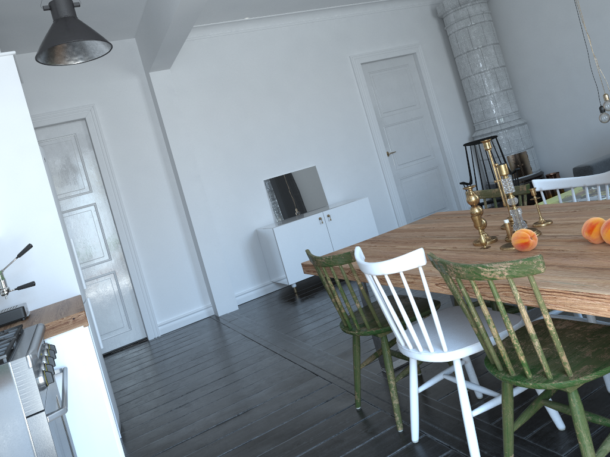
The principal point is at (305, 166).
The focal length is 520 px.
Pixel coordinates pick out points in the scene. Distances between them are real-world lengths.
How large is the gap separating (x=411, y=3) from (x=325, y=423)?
19.8ft

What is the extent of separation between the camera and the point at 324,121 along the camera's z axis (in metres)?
6.49

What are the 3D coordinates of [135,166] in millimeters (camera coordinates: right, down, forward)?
(-1775, 9, 5493)

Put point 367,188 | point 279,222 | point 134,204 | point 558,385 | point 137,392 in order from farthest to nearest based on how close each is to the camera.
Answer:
point 279,222, point 367,188, point 134,204, point 137,392, point 558,385

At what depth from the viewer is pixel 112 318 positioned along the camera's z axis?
5266mm

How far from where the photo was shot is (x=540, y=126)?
275 inches

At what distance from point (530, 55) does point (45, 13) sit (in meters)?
5.68

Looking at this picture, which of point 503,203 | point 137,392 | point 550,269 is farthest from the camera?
point 137,392

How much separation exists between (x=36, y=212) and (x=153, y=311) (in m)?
2.60

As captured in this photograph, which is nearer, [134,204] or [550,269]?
[550,269]

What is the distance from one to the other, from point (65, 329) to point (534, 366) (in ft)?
6.32

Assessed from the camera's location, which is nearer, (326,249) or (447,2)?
(326,249)

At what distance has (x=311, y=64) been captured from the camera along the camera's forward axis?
21.4 feet

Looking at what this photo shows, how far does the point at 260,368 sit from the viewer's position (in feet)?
11.7

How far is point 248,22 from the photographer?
20.3 ft

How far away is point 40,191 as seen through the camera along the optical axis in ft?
10.1

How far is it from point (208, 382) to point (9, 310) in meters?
1.47

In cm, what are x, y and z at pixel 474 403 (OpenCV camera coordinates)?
(76, 106, 235)

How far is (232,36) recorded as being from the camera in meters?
6.12

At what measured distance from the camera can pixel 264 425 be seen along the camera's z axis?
2.72 metres

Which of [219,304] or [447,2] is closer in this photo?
[219,304]

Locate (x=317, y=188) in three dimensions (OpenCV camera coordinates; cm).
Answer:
(15, 27, 629)

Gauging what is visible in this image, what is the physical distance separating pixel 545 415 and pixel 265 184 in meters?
4.27
